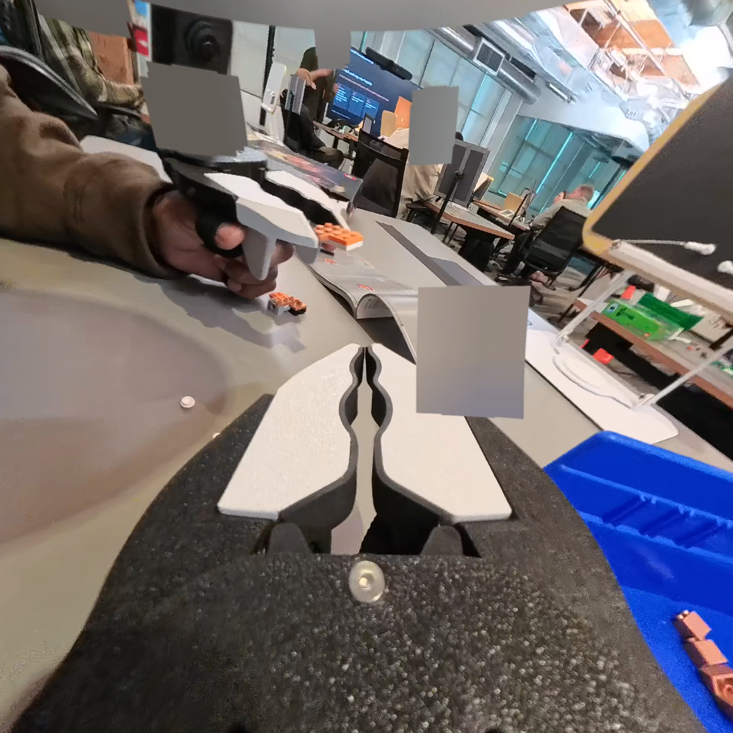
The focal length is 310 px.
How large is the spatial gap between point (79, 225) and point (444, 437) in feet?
1.13

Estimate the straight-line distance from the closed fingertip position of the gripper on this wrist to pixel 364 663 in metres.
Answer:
0.11

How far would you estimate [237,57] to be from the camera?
14.355 feet

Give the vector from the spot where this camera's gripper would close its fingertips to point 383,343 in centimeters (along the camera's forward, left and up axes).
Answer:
(19.4, -1.9, 1.8)

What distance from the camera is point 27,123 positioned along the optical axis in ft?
0.78

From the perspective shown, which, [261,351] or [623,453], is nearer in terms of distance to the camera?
[623,453]

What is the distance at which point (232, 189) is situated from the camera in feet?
0.66

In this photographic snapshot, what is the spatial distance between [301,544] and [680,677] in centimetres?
25.4

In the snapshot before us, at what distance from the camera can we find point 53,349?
198mm

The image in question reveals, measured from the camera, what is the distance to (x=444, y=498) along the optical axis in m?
0.07

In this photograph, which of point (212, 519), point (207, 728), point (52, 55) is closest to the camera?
point (207, 728)

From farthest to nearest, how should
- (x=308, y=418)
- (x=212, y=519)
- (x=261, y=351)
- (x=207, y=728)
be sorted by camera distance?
1. (x=261, y=351)
2. (x=308, y=418)
3. (x=212, y=519)
4. (x=207, y=728)

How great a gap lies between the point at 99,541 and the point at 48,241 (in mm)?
292

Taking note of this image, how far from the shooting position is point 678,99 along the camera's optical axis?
4.53 m

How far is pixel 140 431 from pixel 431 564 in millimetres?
188

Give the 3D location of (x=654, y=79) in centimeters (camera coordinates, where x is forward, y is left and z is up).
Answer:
(447.5, -418.6, 417.5)

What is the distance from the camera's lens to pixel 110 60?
1880 millimetres

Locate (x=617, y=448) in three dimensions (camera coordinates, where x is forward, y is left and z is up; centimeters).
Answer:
(14.2, -11.6, -3.8)

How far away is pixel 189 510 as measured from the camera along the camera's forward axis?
63 mm

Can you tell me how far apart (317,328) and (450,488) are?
0.27 metres

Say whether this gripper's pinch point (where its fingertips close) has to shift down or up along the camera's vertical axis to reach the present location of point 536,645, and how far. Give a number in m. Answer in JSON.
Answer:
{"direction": "down", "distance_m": 0.048}

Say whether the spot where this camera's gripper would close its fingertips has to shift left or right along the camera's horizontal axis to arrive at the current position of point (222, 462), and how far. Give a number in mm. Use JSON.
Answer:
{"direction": "left", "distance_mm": 34}

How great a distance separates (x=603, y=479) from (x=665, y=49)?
6742mm

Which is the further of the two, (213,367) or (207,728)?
(213,367)

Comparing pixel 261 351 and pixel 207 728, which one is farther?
pixel 261 351

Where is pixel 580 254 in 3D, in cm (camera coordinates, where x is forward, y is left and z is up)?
(383.9, -267.6, 139.4)

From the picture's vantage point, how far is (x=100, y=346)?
0.21m
